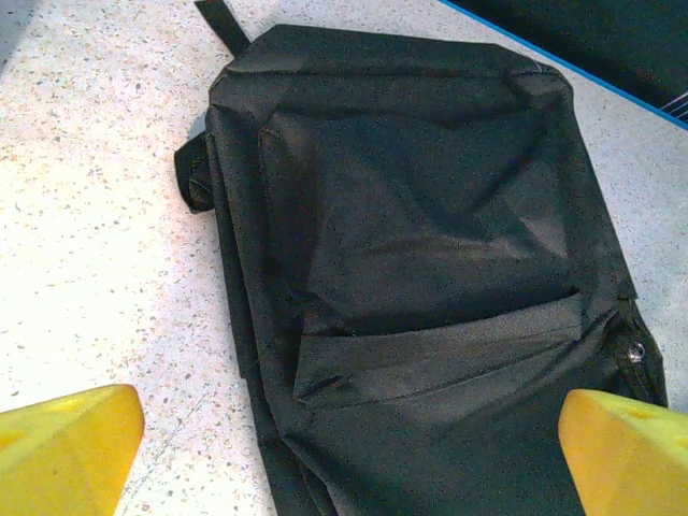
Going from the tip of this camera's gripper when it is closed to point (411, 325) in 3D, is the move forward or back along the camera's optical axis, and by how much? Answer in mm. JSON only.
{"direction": "forward", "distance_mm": 157}

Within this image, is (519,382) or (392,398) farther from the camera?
(519,382)

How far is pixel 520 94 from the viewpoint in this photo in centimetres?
35.7

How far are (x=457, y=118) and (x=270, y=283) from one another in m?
0.197

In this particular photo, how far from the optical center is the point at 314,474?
0.807 ft

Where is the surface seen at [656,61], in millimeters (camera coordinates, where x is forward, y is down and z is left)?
(551, -260, -415)

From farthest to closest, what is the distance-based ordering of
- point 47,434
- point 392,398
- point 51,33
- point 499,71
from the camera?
point 499,71, point 51,33, point 392,398, point 47,434

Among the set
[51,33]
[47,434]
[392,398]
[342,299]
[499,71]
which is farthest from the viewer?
[499,71]

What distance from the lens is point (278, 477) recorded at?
253 millimetres

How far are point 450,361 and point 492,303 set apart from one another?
0.155ft

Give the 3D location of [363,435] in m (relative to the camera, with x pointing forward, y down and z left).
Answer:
(0.260, 0.111, -0.012)

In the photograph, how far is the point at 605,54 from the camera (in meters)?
0.548

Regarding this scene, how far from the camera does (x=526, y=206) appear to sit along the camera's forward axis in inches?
11.38

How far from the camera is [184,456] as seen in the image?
0.842 feet

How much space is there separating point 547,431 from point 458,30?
425mm

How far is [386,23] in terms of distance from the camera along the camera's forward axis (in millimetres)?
434

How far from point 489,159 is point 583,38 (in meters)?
0.367

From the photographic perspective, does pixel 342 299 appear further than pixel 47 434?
Yes

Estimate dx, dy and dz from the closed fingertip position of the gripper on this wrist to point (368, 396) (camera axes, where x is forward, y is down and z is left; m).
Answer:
(0.169, 0.053, -0.014)

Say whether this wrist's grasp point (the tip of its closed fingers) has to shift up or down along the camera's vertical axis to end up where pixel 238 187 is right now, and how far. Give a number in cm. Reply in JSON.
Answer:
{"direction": "up", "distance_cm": 7.6}

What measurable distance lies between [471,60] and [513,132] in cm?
7.2

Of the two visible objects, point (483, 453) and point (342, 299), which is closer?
point (342, 299)

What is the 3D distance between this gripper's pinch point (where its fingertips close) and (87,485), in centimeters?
5.2

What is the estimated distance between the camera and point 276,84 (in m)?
0.277

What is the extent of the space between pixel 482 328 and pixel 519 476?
12.2cm

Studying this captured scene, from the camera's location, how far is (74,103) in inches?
11.44

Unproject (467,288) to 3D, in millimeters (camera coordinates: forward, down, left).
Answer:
(265, 20, -78)
